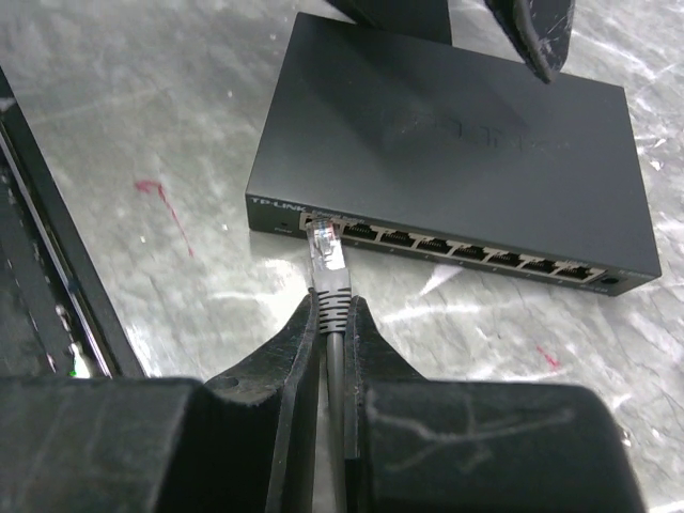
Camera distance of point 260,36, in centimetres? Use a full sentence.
Seen from the camera, point 260,36 lies at a depth of 21.3 centimetres.
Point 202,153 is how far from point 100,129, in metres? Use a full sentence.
The distance of point 100,129 from point 202,153 is about 0.044 metres.
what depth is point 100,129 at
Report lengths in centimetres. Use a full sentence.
The camera sees point 100,129 at a depth of 17.7 centimetres.
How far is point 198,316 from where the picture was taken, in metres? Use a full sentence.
The estimated depth of point 198,316 from the camera is 0.151 metres.
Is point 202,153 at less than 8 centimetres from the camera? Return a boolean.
False
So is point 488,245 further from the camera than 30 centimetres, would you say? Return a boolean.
False
